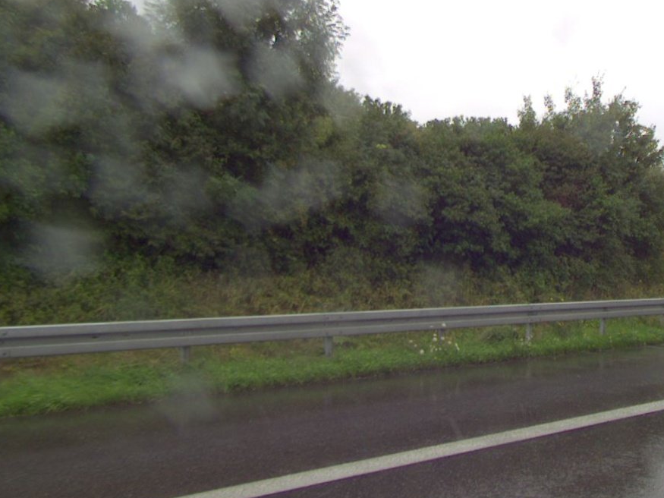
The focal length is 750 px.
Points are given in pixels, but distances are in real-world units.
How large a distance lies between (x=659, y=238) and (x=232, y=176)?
12.8 meters

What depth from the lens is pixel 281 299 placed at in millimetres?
13636

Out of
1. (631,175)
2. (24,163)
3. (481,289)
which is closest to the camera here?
(24,163)

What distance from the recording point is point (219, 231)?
1350 centimetres

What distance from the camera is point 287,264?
14447mm

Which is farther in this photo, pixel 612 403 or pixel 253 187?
pixel 612 403

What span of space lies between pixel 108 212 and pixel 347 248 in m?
4.40

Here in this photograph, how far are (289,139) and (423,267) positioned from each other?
3832 millimetres

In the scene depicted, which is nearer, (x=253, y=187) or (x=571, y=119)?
(x=253, y=187)

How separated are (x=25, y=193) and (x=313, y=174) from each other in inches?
201

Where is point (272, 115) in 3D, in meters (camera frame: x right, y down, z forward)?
(-1.06, -2.36, 14.15)

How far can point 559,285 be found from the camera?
17.7 meters

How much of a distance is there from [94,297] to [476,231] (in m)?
8.48

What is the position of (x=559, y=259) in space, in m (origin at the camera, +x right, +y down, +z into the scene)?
(5.53, 0.24, 17.72)

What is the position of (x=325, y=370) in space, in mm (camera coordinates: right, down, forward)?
(-50, 1473, 9515)

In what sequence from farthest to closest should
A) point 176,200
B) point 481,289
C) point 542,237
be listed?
1. point 542,237
2. point 481,289
3. point 176,200

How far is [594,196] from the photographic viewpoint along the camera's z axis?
18.8 meters

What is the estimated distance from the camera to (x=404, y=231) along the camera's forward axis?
15.1 meters

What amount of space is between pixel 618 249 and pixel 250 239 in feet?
32.5

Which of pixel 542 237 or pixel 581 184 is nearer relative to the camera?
pixel 542 237

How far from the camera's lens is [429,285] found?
1550cm

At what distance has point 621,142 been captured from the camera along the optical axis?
20236 millimetres

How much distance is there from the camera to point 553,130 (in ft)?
63.8
